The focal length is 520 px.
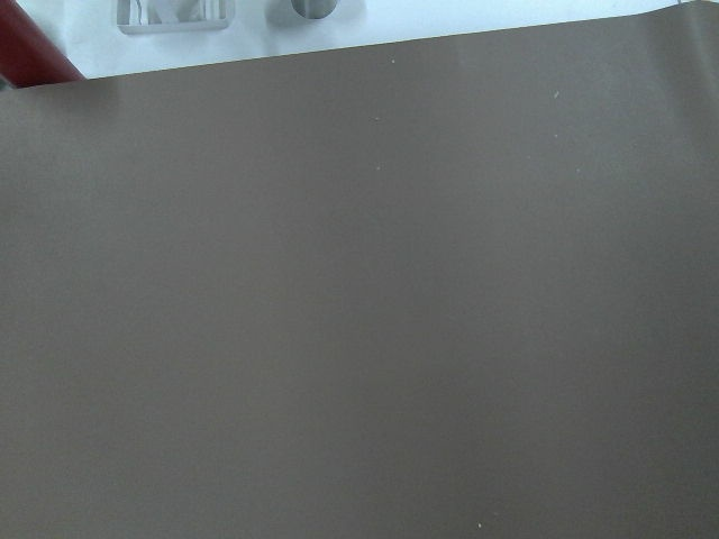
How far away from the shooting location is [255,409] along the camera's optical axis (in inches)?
17.61

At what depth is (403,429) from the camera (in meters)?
0.45

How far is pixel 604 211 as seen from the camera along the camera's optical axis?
486 mm

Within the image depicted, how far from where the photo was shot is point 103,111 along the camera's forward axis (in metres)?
0.50

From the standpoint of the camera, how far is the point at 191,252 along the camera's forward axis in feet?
1.55

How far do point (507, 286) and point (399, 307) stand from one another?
0.10 m

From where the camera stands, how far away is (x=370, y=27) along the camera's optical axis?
624 millimetres

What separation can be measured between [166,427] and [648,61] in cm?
57.1

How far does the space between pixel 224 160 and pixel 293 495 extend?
1.003 feet

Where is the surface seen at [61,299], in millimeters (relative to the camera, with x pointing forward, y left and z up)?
(463, 265, -24)

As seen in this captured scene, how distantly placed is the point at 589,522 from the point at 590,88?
15.67 inches

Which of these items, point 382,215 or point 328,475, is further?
point 382,215

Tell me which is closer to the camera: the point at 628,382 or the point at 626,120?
the point at 628,382

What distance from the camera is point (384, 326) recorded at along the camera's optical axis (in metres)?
0.46

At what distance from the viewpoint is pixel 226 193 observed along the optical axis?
1.591 ft

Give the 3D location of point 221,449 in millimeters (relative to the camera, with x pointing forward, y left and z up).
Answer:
(440, 116, -149)

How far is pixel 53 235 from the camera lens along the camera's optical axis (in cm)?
47.5

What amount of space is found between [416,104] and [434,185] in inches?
3.30

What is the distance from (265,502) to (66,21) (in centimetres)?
58.8

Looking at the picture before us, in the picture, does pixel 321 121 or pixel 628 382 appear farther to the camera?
pixel 321 121

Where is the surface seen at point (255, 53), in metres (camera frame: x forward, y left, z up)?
(0.614, 0.123, 0.258)
